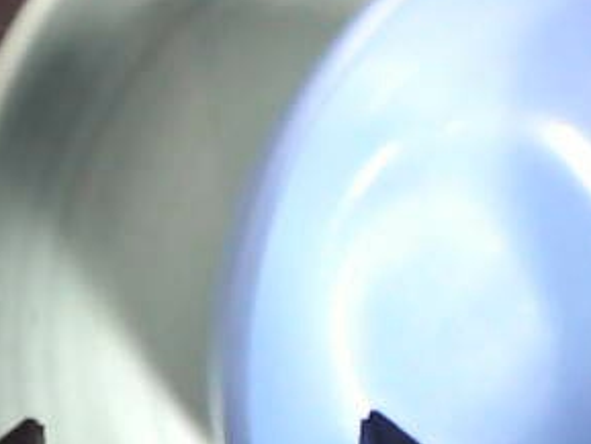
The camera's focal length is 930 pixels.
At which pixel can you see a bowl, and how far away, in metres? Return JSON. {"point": [559, 283], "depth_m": 0.191}
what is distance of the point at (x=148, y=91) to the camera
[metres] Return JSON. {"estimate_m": 0.169}
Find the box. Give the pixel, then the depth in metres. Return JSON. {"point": null, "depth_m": null}
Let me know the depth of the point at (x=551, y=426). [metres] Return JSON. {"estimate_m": 0.190}
